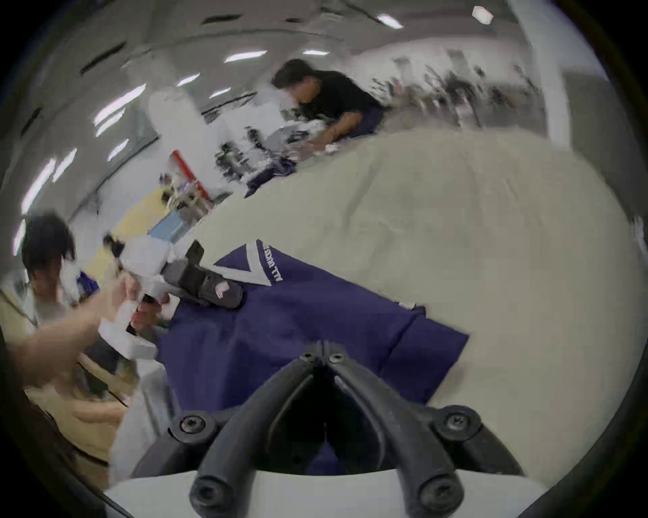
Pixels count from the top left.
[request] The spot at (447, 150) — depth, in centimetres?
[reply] about 44.4 cm
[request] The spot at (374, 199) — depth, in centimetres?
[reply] about 39.2 cm
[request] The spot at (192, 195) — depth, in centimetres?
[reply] about 281.2 cm
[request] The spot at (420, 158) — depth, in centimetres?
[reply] about 46.2 cm
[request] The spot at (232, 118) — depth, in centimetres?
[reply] about 387.2 cm
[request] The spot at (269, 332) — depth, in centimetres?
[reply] about 22.1 cm
